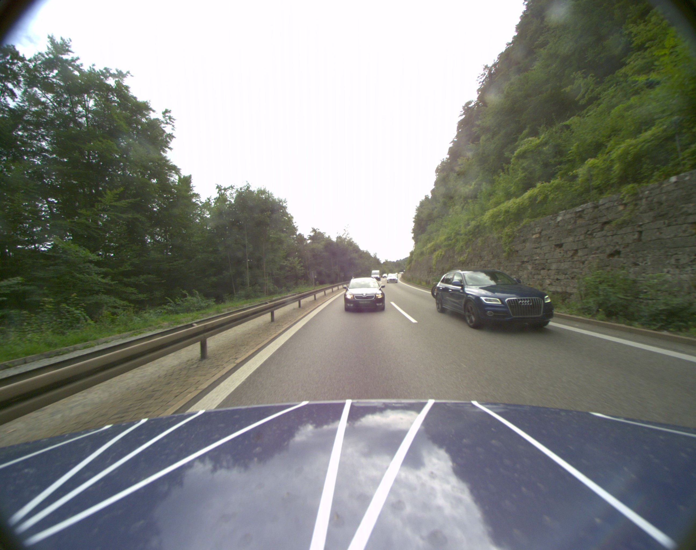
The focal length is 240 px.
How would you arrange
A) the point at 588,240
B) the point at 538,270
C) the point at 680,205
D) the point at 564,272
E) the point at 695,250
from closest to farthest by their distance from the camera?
the point at 695,250 < the point at 680,205 < the point at 588,240 < the point at 564,272 < the point at 538,270

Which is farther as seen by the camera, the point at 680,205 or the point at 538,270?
the point at 538,270

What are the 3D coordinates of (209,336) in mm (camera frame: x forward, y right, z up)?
(4905, -2804, -1181)

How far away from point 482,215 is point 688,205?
1384cm

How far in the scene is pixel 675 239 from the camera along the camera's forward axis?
5.97m

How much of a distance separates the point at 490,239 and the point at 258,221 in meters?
22.5

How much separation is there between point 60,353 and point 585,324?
16191 millimetres

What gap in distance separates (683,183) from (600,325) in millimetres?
3975

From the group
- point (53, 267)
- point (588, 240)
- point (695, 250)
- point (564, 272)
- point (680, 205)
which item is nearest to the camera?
point (695, 250)

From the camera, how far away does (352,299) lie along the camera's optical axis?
11697 millimetres

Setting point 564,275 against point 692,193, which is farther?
point 564,275

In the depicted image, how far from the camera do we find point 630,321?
6.34 m

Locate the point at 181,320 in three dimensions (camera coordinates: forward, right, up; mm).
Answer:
(13645, -9352, -2365)

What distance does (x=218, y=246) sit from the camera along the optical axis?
89.9ft

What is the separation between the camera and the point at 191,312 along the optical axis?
1692cm

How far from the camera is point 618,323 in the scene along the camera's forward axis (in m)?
6.41

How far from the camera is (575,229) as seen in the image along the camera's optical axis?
29.4 feet

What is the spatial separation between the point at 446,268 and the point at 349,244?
4498cm

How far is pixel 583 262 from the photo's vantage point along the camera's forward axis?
8.34 metres

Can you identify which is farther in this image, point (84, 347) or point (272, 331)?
point (84, 347)

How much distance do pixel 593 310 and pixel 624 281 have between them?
1154 mm

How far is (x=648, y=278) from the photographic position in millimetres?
6363

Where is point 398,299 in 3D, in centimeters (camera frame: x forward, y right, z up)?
(1632, 328, -142)
